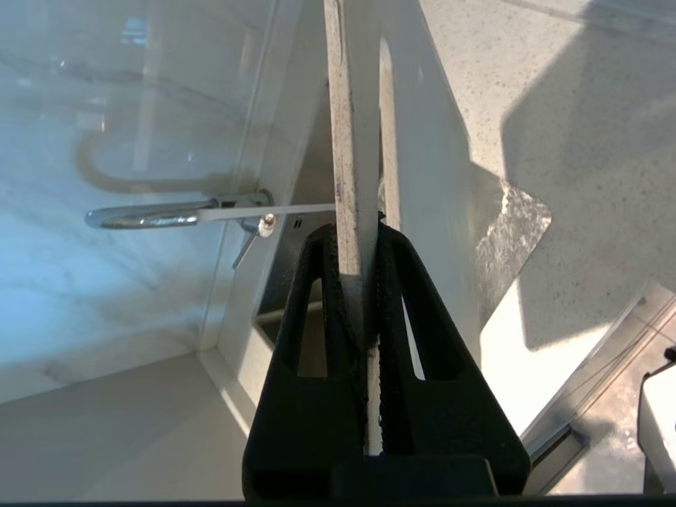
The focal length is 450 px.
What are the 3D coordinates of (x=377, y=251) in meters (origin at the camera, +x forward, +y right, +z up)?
(0.124, 0.010, 0.001)

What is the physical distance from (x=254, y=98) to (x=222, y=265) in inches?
14.06

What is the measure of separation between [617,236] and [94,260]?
749 mm

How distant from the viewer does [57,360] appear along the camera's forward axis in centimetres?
83.8

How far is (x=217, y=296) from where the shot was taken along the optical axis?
99.8 cm

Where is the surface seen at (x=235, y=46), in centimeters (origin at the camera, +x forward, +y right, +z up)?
(69.3, -15.9, 32.1)

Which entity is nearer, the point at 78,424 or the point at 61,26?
the point at 61,26

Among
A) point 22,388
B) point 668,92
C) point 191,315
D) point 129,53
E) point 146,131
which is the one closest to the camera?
point 668,92

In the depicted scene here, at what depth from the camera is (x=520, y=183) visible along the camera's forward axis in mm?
496

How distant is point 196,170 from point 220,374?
496mm

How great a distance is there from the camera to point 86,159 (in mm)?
641

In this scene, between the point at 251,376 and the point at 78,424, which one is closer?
the point at 78,424

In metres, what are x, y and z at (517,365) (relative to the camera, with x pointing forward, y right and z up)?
(0.526, 0.202, -0.126)

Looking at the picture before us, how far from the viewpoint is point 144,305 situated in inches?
35.20

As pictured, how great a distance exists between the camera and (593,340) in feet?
1.513

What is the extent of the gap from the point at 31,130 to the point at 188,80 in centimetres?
22.8

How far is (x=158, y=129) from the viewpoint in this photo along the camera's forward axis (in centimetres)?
69.0

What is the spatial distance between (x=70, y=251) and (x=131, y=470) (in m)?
0.415

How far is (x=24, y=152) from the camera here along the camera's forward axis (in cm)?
58.2

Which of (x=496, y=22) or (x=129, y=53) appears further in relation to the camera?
(x=129, y=53)

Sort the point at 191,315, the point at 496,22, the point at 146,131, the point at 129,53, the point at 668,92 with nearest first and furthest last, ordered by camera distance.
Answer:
the point at 668,92
the point at 496,22
the point at 129,53
the point at 146,131
the point at 191,315

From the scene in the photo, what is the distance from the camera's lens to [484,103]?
51.2cm

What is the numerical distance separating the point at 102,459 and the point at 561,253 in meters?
0.825
